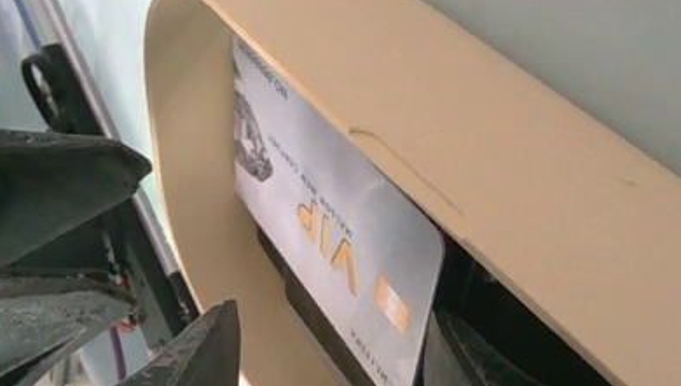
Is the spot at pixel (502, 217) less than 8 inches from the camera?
yep
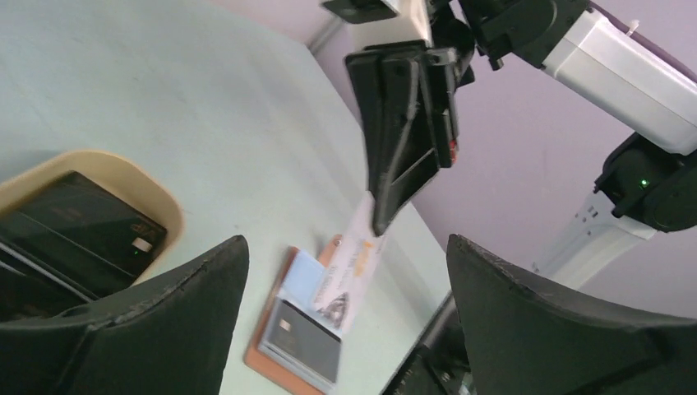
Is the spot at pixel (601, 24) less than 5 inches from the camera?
nope
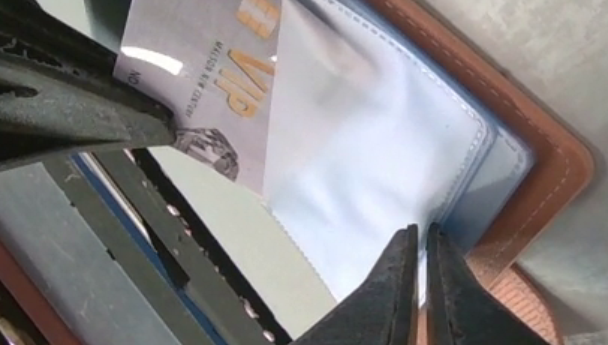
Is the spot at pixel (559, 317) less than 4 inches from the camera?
nope
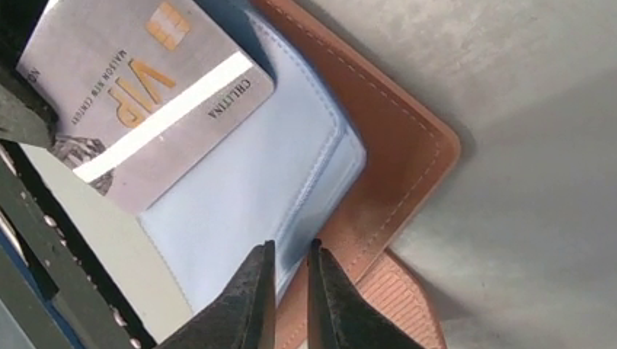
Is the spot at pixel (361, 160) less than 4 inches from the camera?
nope
